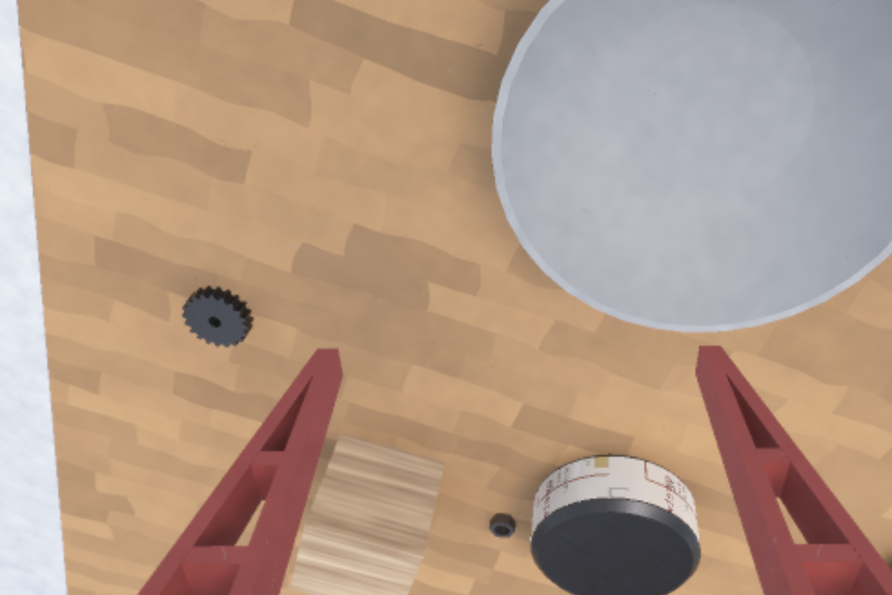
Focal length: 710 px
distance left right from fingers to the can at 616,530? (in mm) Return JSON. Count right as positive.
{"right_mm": 49}

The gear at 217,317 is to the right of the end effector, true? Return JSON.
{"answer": false}

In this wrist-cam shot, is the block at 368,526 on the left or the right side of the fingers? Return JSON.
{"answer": "left"}

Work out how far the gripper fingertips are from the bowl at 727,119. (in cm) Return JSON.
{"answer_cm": 15.7}

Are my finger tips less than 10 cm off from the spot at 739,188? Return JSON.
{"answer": false}

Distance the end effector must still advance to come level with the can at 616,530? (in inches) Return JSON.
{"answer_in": 4.6}

